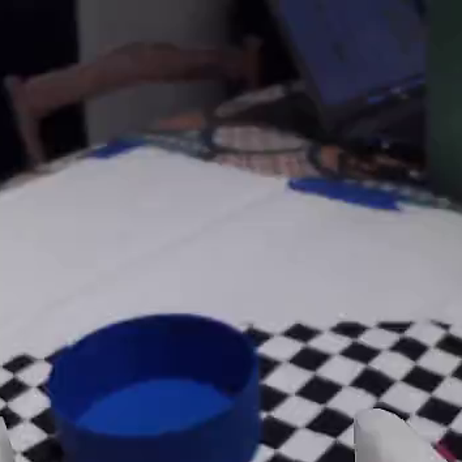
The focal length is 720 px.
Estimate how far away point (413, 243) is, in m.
0.532
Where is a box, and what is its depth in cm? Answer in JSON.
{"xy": [155, 416], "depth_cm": 35.7}
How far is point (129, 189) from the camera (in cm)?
66.6
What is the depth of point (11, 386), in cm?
38.0
